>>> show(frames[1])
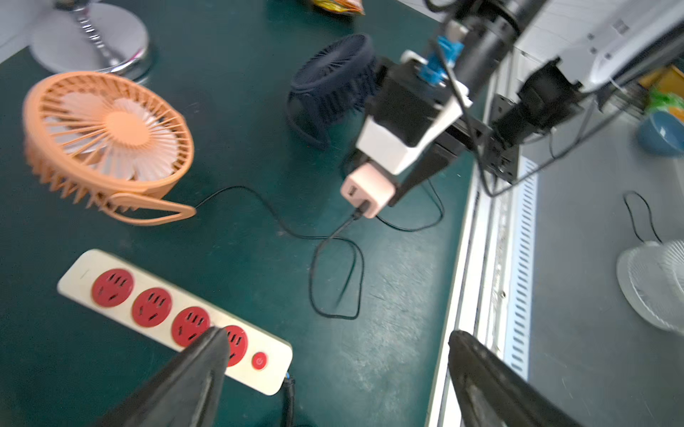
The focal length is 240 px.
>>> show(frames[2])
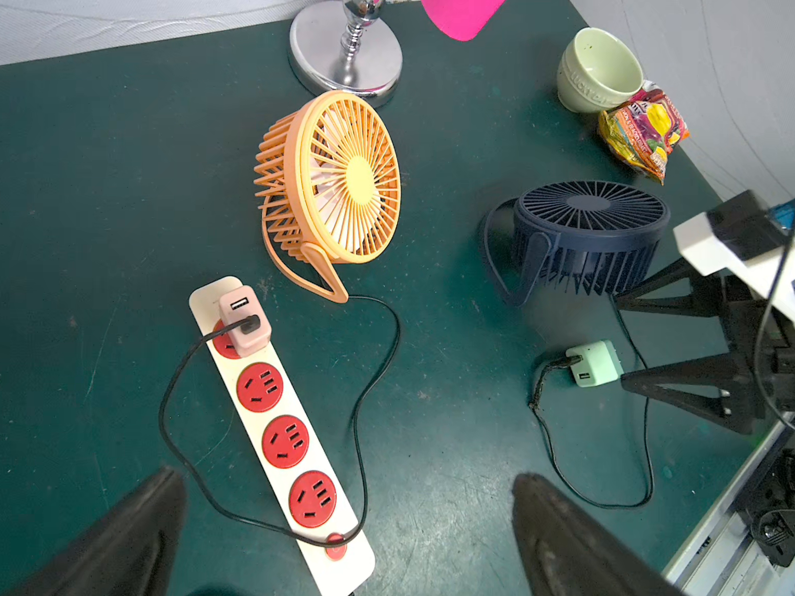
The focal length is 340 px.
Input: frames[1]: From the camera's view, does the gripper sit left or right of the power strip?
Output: Right.
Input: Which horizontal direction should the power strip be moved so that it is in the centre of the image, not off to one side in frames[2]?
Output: Right.
